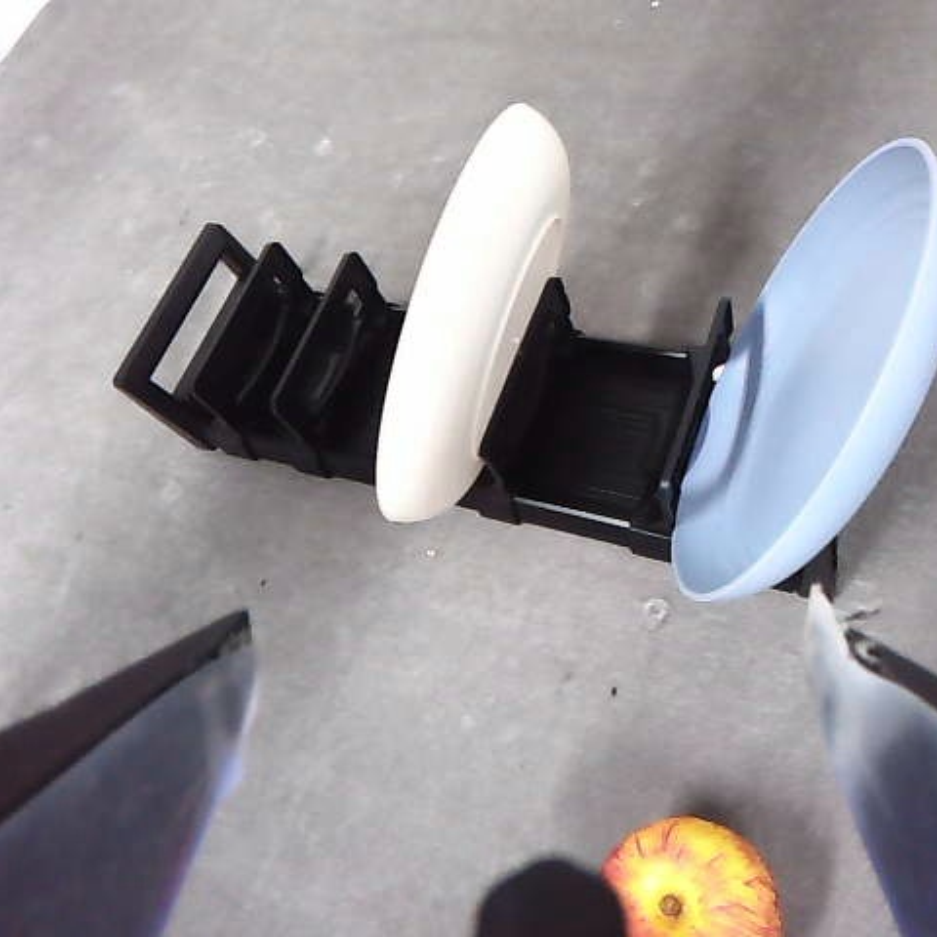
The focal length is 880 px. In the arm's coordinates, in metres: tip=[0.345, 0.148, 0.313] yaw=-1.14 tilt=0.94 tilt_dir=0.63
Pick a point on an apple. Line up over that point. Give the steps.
Apple: at (688, 881)
Spot straight below the gripper: (692, 852)
Error right in the picture ≈ -0.002 m
Error up in the picture ≈ -0.009 m
Picture right, in the arm's axes = (cos(yaw), sin(yaw)) = (cos(-1.14), sin(-1.14)) = (0.418, -0.909)
Picture up, in the arm's axes = (-sin(yaw), cos(yaw)) = (0.909, 0.418)
Move = error right · picture right + error up · picture up = -0.002 · (0.418, -0.909) + (-0.009) · (0.909, 0.418) = (-0.009, -0.002) m
Target = tip + move = (0.345, 0.148) + (-0.009, -0.002) = (0.336, 0.146) m
Distance to move = √((-0.009)² + (-0.002)²) = 0.009 m
Lined up before moving (within 0.02 m)? 0.009 < 0.02, so yes
